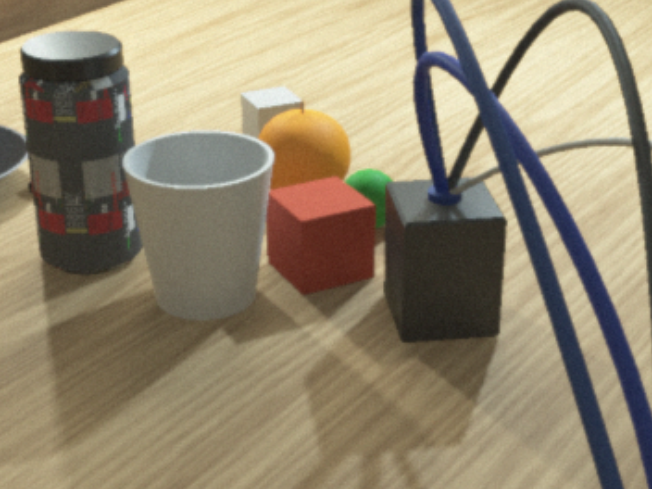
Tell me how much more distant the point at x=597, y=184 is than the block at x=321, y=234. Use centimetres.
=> Looks like 17.1 cm.
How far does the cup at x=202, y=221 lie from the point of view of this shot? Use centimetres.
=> Somewhere near 76.2 cm.
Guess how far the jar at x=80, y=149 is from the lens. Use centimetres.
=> It's about 81.3 cm away.
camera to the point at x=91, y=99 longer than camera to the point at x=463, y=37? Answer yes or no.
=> Yes.
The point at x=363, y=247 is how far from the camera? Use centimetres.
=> It's 83.8 cm away.
